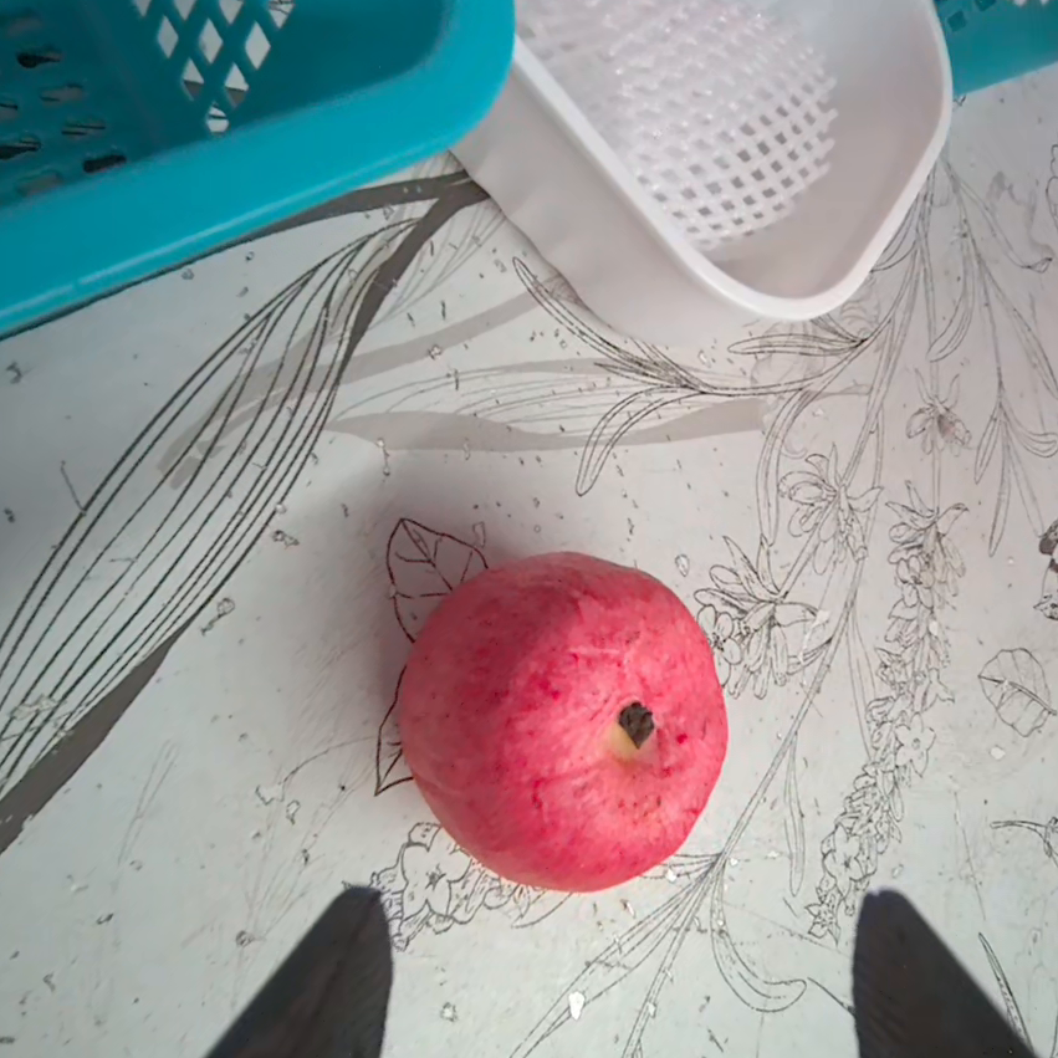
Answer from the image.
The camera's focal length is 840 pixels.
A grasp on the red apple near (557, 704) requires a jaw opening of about 7.1 cm.
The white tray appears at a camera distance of 22.3 cm.
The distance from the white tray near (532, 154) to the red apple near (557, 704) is 13.5 cm.
